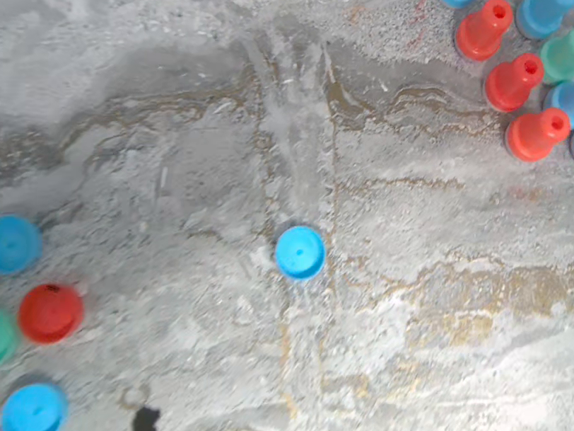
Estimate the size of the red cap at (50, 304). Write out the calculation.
Real size: about 2.6 cm
Edges: (50, 284), (50, 342)
Size in pixels = 342 - 284 = 58 px
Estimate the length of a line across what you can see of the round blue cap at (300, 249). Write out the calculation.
Real size: about 2.6 cm
Edges: (298, 278), (303, 226)
Size in pixels = sqrt((303 - 298)^2 + (278 - 226)^2) = 52 px
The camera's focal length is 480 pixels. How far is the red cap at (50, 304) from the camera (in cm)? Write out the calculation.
Depth = focal length * real size / size in pixels = 480 * 2.6 / 58 = 21.5 cm
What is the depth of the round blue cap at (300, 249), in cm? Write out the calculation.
Depth = focal length * real size / size in pixels = 480 * 2.6 / 52 = 24.0 cm
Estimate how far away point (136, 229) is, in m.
0.242
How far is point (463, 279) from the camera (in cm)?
26.5
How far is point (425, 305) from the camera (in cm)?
26.0
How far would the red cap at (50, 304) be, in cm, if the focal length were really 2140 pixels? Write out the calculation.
Depth = focal length * real size / size in pixels = 2140 * 2.6 / 58 = 95.9 cm
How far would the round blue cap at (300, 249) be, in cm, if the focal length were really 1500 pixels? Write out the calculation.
Depth = focal length * real size / size in pixels = 1500 * 2.6 / 52 = 75.0 cm
